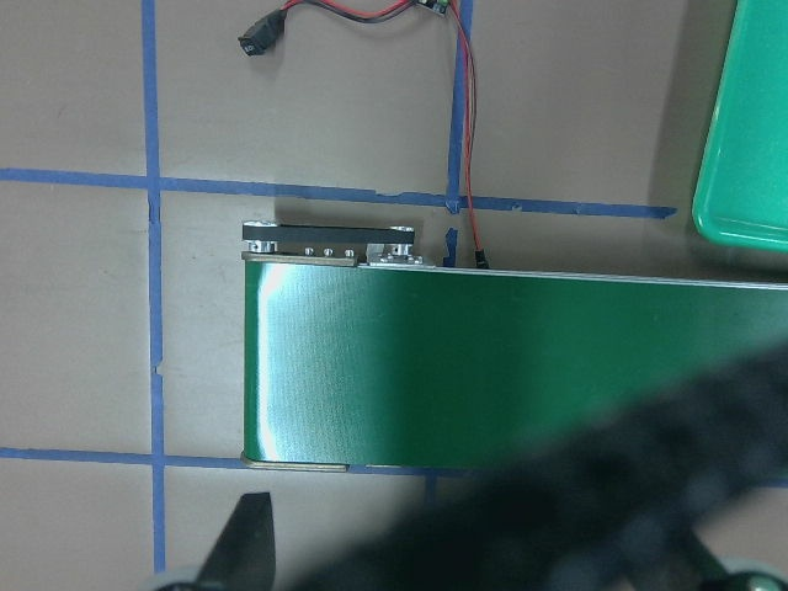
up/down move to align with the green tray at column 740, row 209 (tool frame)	9.7 cm up
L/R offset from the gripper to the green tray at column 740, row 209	27.3 cm right
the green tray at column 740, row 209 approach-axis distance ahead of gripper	32.3 cm
